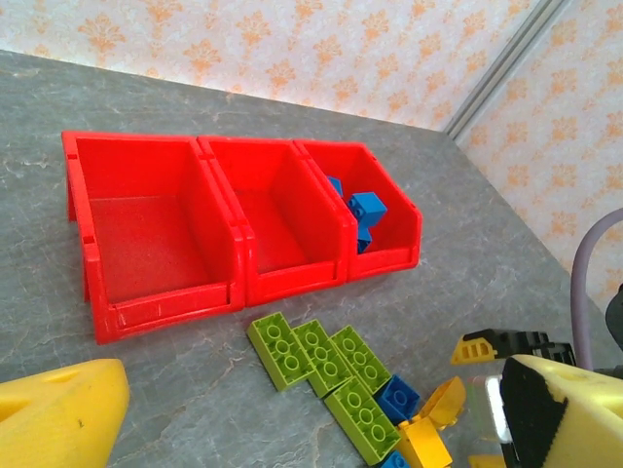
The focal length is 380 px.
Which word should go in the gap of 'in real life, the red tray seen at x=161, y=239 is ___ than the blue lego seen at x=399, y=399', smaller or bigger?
Bigger
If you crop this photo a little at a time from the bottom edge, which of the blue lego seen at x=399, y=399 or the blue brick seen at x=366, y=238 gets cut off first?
The blue lego
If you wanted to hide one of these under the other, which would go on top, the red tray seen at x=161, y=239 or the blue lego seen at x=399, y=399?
The red tray
